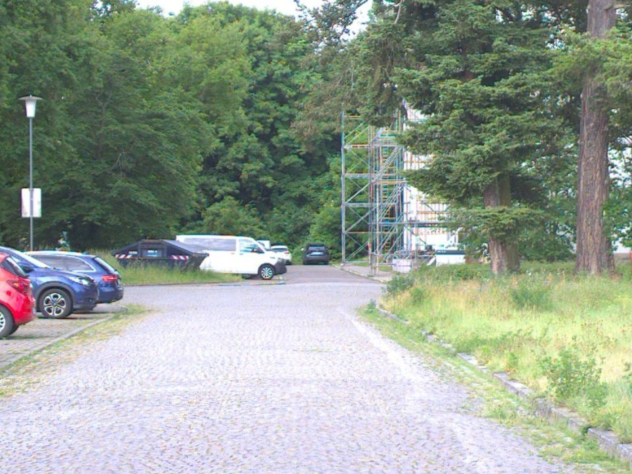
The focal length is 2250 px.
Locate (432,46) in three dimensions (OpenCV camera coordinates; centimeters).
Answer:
(317, -516, 6109)

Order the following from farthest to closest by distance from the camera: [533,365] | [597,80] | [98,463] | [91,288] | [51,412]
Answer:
[597,80], [91,288], [533,365], [51,412], [98,463]

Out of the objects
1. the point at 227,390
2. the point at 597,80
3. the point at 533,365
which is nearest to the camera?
the point at 227,390

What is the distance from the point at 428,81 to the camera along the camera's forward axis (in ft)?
196

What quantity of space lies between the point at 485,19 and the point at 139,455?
144 ft

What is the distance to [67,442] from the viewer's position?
1764 centimetres

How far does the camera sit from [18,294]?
124ft

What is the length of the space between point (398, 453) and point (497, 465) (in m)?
1.03

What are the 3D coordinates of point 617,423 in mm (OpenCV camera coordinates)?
(2424, 1493, 18002)

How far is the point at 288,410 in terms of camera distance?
20.7 metres

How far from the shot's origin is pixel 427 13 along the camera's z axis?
6211 cm

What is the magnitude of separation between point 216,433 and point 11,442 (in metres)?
1.64

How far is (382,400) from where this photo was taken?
73.2 feet

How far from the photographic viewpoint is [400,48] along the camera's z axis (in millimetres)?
60527

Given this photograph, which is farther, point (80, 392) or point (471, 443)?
point (80, 392)

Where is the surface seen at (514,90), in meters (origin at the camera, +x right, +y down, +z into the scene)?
(5.25, -3.85, 59.32)

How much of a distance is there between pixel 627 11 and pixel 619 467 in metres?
44.3

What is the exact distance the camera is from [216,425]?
743 inches

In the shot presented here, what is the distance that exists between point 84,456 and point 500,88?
4361 cm

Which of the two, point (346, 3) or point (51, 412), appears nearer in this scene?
point (51, 412)

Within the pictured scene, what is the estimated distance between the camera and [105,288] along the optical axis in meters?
48.3

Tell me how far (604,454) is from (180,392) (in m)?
7.50

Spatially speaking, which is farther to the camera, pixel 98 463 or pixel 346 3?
pixel 346 3
